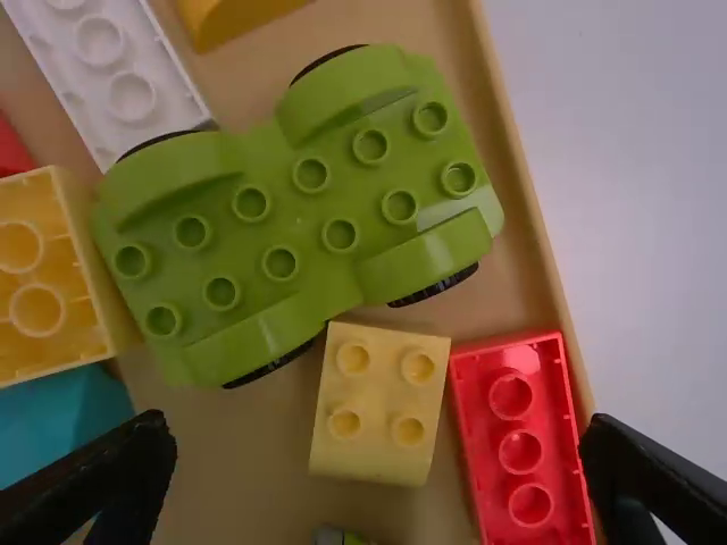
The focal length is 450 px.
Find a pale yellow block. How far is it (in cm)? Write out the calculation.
Position in the image: (379, 403)
Endpoints: (368, 480), (390, 331)
Size in the image = √((390 − 368)² + (480 − 331)²) = 151 px
Actual size ≈ 4.0 cm
Distance from the camera = focal length × actual size / size in the image = 450 × 4.0 / 151 = 11.9 cm
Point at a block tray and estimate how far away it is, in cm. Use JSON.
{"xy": [239, 447], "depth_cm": 13.4}
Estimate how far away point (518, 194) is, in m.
0.123
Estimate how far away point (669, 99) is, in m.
0.133
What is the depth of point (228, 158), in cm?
10.4
